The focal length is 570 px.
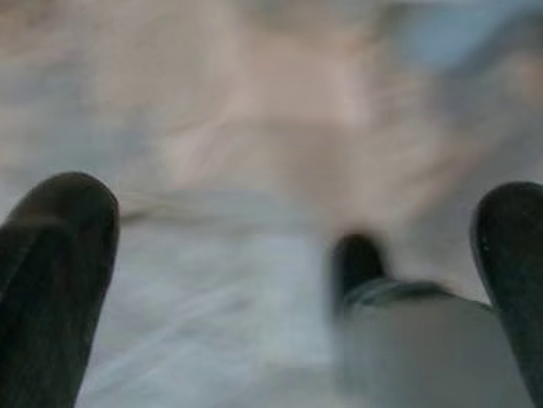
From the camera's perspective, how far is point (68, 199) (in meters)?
0.08

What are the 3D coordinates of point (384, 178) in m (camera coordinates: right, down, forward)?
(0.128, -0.029, 0.644)

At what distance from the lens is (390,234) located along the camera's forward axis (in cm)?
65.7

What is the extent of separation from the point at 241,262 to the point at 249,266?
0.45 inches

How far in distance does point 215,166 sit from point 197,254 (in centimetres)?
11.1

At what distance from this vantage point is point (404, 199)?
2.115ft

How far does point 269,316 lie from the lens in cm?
70.0

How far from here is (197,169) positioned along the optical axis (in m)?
0.68

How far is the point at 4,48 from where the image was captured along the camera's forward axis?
0.76 m

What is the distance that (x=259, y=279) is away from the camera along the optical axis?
692mm

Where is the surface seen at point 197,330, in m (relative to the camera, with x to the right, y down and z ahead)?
(-0.093, 0.157, 0.709)

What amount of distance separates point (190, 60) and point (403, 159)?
0.27 m

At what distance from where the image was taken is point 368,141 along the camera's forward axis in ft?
2.10

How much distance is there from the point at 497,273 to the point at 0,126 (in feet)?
2.64

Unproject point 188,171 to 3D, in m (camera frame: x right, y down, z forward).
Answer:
(-0.101, -0.039, 0.686)

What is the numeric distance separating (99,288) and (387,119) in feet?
1.89

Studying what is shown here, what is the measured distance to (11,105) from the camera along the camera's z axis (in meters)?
0.76
